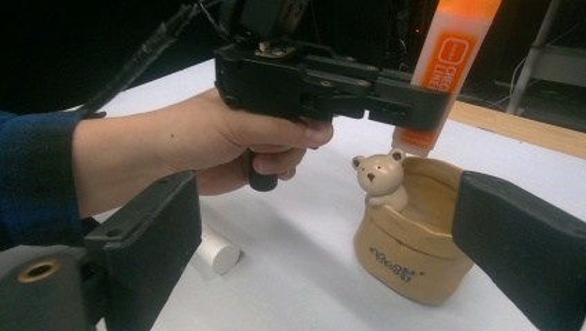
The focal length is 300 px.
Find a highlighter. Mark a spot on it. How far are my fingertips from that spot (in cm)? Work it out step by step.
Where the fingertips would meet: pixel (317, 182), depth ≈ 11.2 cm
Highlighter: pixel (444, 76), depth ≈ 15.8 cm
Ahead = object depth − fingertip depth = 15.8 − 11.2 = 4.6 cm
Right of the fingertips ≈ 7.1 cm
Down from the fingertips ≈ -5.4 cm
Distance = √(ahead² + right² + down²) = √(4.6² + 7.1² + (-5.4)²) = 10.0 cm
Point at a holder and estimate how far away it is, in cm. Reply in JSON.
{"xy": [407, 254], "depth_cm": 18.6}
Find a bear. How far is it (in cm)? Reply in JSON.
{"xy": [379, 181], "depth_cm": 17.7}
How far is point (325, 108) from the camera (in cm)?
16.3
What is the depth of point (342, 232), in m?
0.267
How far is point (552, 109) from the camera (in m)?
1.589
